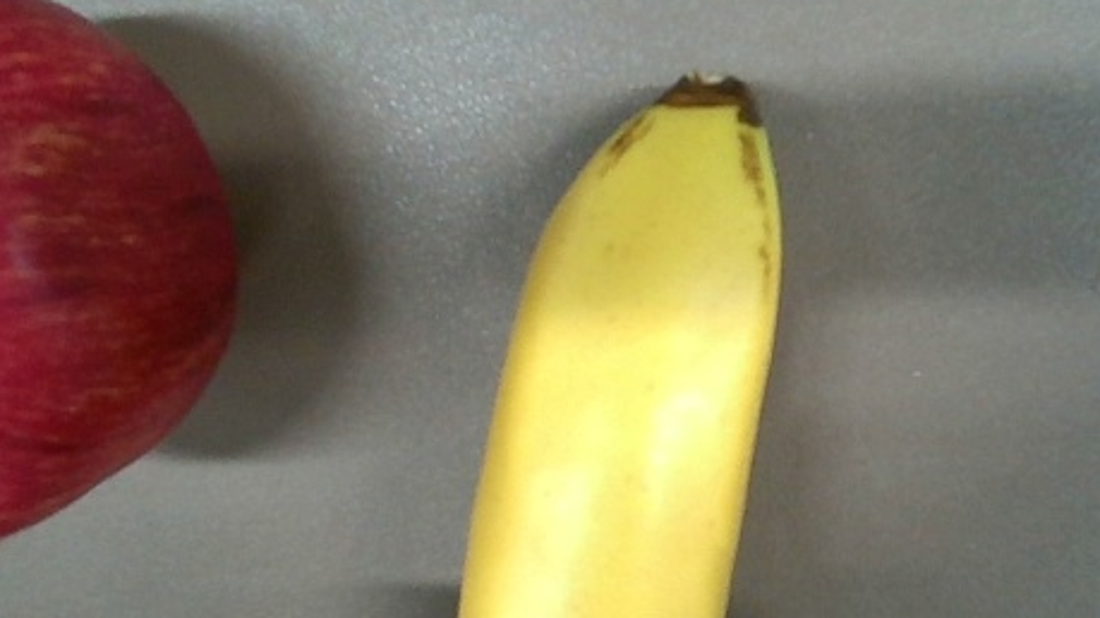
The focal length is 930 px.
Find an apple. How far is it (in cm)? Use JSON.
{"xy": [20, 255], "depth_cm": 9.5}
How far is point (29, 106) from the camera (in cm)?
9.8
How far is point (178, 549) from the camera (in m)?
0.166
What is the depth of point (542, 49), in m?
0.143
